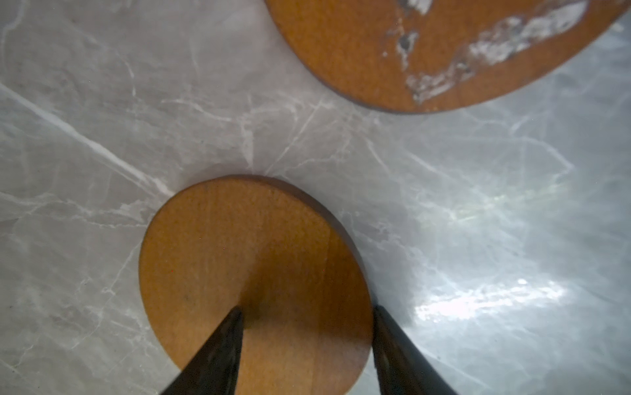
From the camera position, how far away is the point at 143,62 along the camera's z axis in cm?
9.4

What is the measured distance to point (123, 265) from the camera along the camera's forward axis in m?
0.12

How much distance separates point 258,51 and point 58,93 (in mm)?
105

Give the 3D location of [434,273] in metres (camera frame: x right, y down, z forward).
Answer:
(0.049, 0.029, 0.085)

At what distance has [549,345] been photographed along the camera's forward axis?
0.268 ft

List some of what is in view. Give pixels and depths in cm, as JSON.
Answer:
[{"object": "flat plain brown disc", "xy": [239, 246], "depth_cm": 8.9}, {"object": "smeared brown disc", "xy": [409, 51], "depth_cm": 6.3}]

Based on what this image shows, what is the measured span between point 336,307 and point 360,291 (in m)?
0.01

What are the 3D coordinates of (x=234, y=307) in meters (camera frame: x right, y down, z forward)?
(-0.030, 0.044, 0.092)

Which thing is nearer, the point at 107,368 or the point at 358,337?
the point at 358,337

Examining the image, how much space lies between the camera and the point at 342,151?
0.278ft

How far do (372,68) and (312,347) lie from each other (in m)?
0.10

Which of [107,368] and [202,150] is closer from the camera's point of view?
[202,150]

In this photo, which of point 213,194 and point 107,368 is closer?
point 213,194

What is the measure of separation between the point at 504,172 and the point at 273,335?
104 mm

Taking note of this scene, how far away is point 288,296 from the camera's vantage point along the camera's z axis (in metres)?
0.09

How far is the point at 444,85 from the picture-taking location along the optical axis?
0.06m

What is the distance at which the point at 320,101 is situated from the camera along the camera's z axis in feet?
0.27

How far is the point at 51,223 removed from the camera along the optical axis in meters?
0.13
